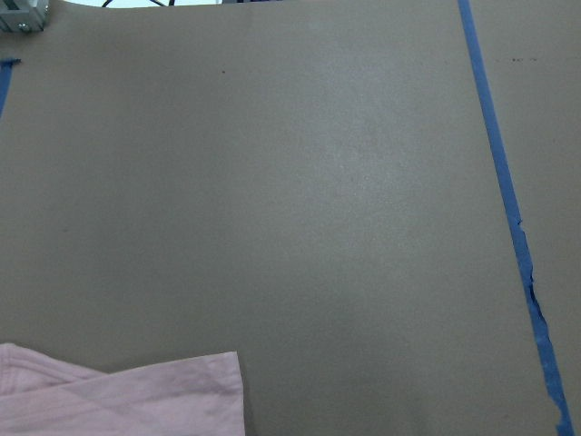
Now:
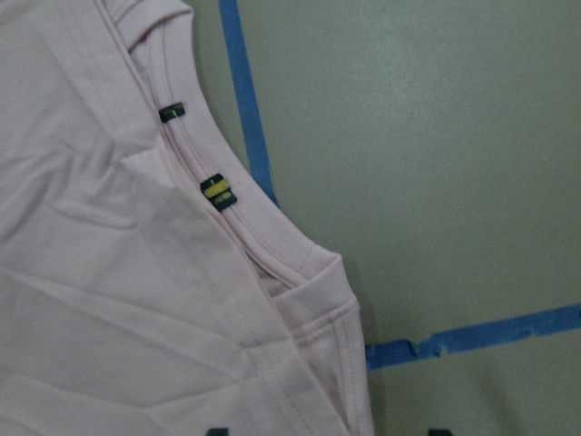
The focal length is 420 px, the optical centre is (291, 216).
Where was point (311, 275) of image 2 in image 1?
out of view
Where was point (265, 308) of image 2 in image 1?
out of view
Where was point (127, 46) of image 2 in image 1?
out of view
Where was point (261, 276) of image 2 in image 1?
out of view
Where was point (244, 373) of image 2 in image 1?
out of view
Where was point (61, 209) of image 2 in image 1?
out of view
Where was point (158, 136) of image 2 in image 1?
out of view
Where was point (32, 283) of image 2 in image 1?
out of view
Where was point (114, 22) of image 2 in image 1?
out of view
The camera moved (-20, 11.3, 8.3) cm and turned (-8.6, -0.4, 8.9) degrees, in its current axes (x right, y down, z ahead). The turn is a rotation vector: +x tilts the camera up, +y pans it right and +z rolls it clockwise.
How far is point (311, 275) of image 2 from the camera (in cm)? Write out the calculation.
Same point in image 1: out of view, so can't triangulate
Estimated depth ≈ 19.2 cm
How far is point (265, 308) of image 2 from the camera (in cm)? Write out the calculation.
Same point in image 1: out of view, so can't triangulate
Estimated depth ≈ 18.9 cm
